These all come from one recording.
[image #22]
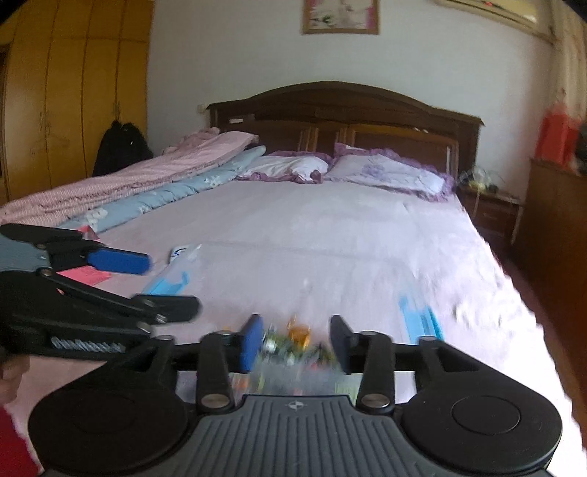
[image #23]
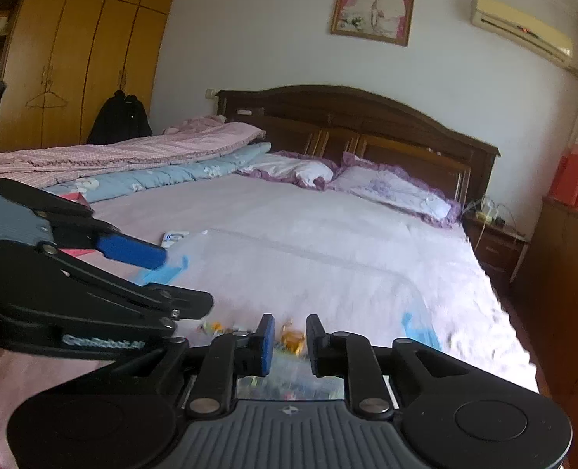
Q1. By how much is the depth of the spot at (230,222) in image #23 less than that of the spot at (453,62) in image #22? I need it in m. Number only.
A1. 0.49

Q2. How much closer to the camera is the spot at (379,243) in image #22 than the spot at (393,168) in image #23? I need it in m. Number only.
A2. 0.97

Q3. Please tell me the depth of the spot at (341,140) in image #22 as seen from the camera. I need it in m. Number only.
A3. 1.77

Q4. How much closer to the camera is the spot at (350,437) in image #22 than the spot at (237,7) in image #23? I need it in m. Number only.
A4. 1.93

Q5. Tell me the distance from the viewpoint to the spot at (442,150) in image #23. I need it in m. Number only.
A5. 1.70

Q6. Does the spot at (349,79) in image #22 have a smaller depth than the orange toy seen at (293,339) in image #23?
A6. no

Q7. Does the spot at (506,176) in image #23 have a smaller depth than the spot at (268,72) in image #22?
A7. yes

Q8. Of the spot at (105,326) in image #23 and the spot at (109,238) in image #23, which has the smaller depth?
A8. spot at (105,326) in image #23

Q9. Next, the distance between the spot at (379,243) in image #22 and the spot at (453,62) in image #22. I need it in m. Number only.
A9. 1.71

